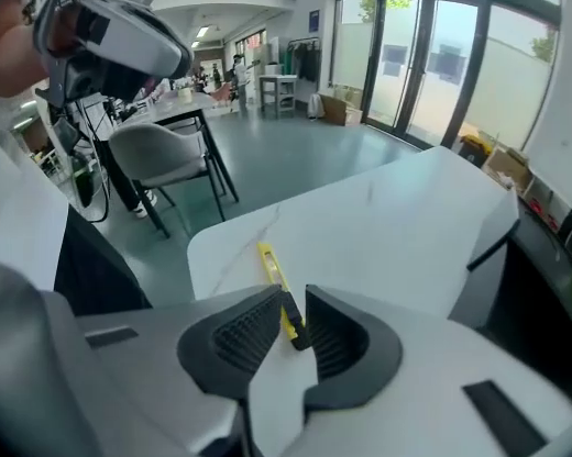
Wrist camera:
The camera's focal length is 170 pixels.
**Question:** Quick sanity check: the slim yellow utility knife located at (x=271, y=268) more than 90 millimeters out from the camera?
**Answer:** yep

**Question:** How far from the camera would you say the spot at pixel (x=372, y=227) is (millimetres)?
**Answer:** approx. 185 millimeters

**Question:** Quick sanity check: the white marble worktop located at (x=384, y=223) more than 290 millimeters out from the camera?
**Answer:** nope

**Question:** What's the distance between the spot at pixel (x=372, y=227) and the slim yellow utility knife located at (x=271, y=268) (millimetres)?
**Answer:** approx. 127 millimeters

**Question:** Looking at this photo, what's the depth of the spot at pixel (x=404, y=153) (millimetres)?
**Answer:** approx. 1938 millimeters

